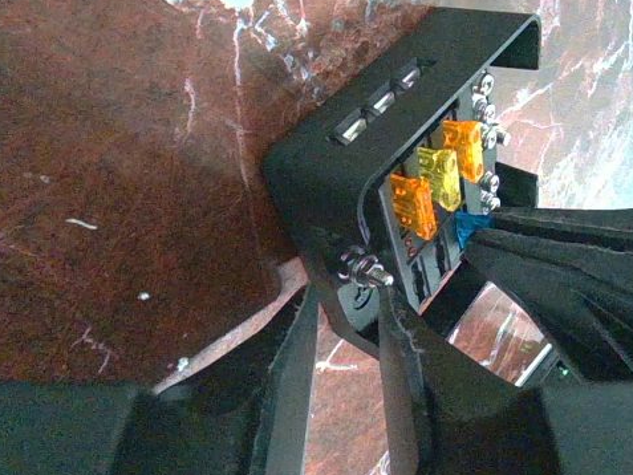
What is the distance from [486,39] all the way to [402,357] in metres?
0.092

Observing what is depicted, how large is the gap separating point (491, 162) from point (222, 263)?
9.6 cm

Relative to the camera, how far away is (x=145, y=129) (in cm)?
10.5

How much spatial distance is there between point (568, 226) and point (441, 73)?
57 mm

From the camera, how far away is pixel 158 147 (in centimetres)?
10.8

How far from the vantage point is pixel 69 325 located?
10.8 cm

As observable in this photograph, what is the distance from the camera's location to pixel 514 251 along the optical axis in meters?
0.145

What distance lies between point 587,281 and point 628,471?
0.358 feet

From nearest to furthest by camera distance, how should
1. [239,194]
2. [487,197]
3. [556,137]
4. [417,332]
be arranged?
[417,332], [239,194], [487,197], [556,137]

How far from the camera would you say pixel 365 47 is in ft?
0.468

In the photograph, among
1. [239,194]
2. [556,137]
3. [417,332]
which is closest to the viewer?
[417,332]

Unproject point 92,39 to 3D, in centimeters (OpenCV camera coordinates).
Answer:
(-3.9, -3.5, 9.2)

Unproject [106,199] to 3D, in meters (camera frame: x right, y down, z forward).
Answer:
(-0.041, -0.007, 0.104)

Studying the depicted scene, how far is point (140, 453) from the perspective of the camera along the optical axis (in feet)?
0.134

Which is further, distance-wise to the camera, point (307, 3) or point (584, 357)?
point (584, 357)

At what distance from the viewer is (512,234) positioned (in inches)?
5.96

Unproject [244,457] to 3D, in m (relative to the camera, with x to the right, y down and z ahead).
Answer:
(-0.008, 0.026, 0.061)

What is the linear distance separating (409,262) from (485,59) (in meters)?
0.059

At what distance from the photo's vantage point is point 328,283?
14.9cm

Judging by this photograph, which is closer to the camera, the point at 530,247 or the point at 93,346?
the point at 93,346

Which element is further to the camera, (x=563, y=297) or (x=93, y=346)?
(x=563, y=297)

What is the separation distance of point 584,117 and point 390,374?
259mm

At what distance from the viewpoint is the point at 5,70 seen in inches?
3.33
